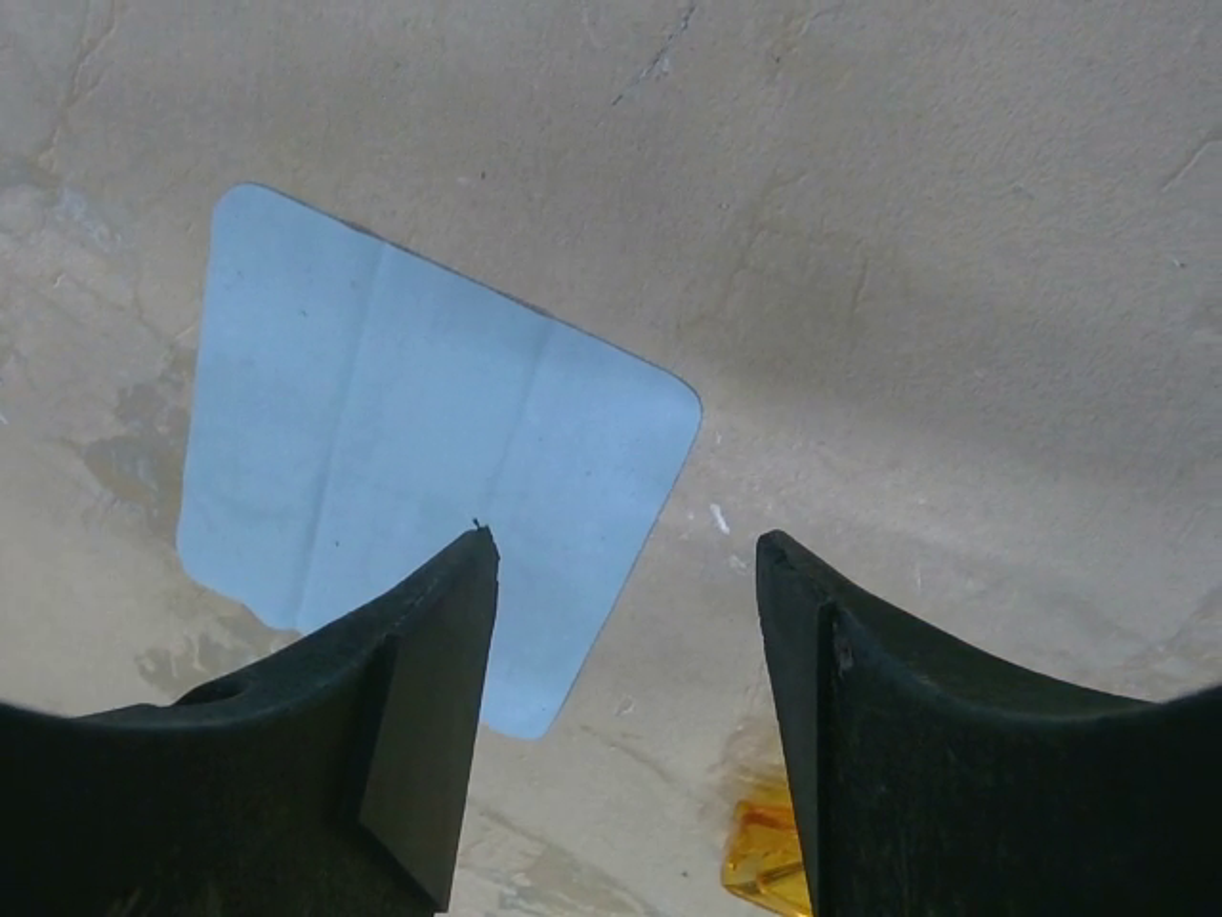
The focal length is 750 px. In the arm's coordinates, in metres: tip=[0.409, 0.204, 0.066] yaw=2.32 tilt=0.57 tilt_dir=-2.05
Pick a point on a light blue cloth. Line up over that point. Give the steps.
Light blue cloth: pixel (384, 402)
Going straight down, the gripper lands at: (662, 459)
Error right in the picture: about -0.078 m
Error up in the picture: about 0.012 m
Picture right, in the arm's axes = (cos(yaw), sin(yaw)) = (cos(2.32), sin(2.32)) = (-0.681, 0.732)
Picture up, in the arm's axes = (-sin(yaw), cos(yaw)) = (-0.732, -0.681)
Move = error right * picture right + error up * picture up = -0.078 * (-0.681, 0.732) + 0.012 * (-0.732, -0.681) = (0.044, -0.065) m
Target = tip + move = (0.409, 0.204) + (0.044, -0.065) = (0.453, 0.139) m
Distance to move = sqrt(0.044^2 + (-0.065)^2) = 0.078 m
Lined up already (within 0.02 m)? 0.078 >= 0.02, so no
